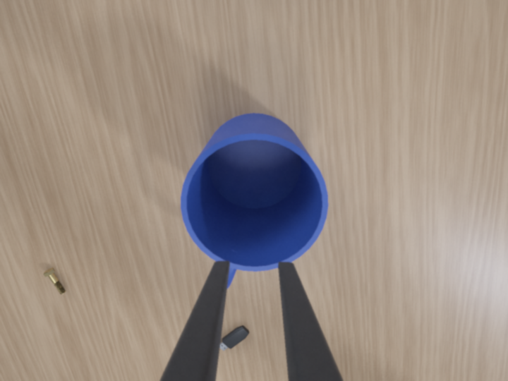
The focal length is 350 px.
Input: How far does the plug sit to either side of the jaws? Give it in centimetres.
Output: 1.8 cm to the left
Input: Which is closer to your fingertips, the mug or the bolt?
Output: the mug
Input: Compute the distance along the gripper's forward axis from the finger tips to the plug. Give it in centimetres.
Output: 12.0 cm
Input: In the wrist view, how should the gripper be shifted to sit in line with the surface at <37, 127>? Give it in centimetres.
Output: 16.0 cm to the left, then 4.5 cm up
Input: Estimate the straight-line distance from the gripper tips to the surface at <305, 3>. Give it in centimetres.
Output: 17.7 cm
